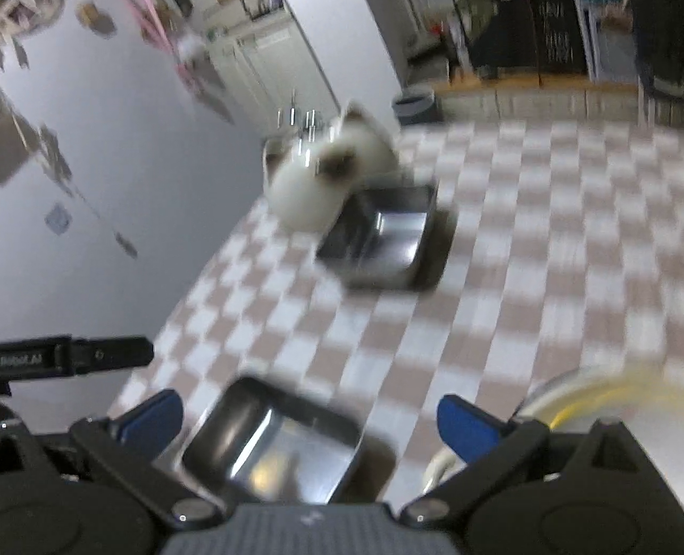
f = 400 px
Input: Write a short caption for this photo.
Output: A robot gripper reaches over a checkered tabletop with metal trays on it.
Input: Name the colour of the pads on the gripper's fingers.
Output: Blue
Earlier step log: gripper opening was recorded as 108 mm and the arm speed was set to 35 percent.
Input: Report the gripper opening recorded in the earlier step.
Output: The gripper opening was recorded as 108 mm.
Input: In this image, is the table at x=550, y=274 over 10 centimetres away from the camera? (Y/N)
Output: Y
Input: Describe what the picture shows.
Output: A slightly blurry wrist-camera view shows a gripper above a checked table holding two metal trays, a rounded white object with pointed ears and a pale round item with a yellow edge, with a wall and furniture behind.
